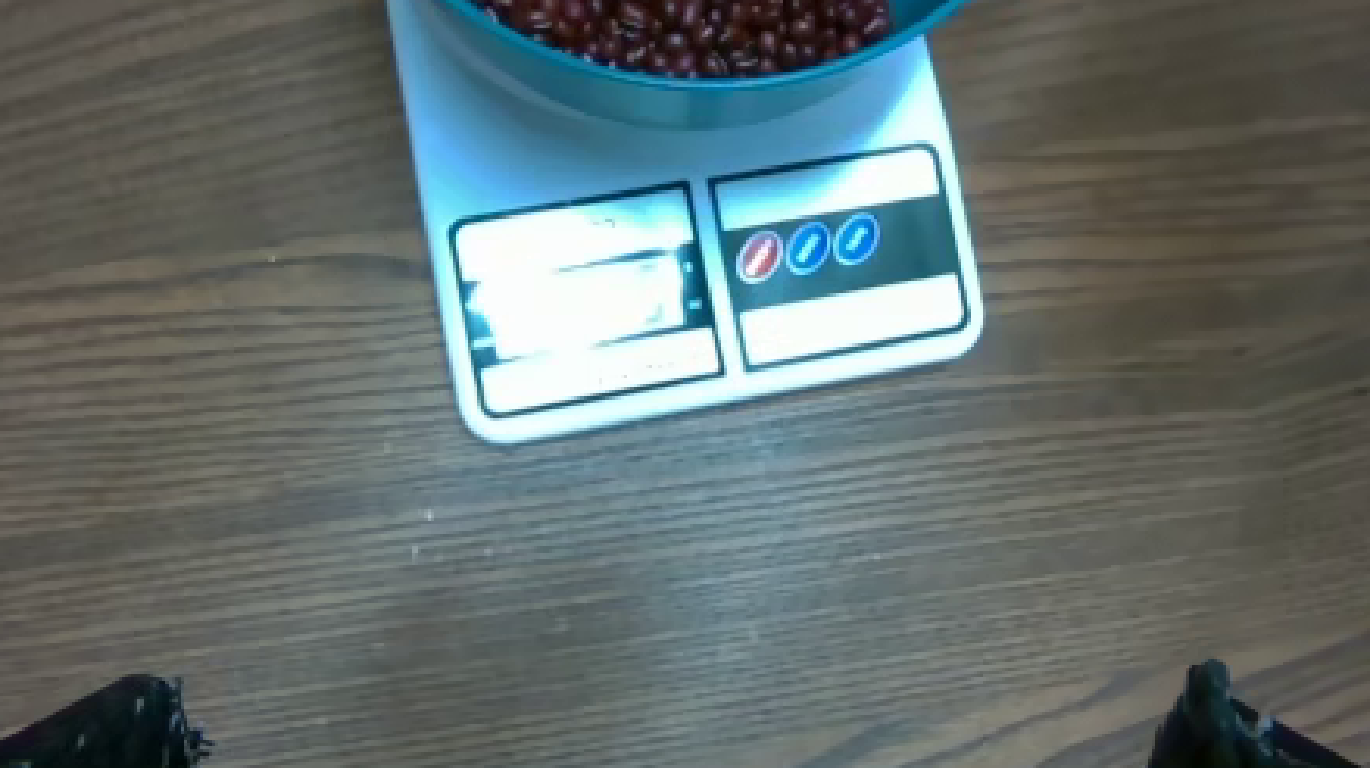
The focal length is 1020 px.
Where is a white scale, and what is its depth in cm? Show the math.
Pixel: (688, 270)
Edges: (423, 205), (942, 110)
Size in the image = √((942 - 423)² + (205 - 110)²) = 528 px
Real size ≈ 15.2 cm
Depth = focal length · real size / size in the image = 1020 · 15.2 / 528 = 29.4 cm
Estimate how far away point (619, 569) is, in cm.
28.9
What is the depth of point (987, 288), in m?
0.313
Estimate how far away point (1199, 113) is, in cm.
33.0
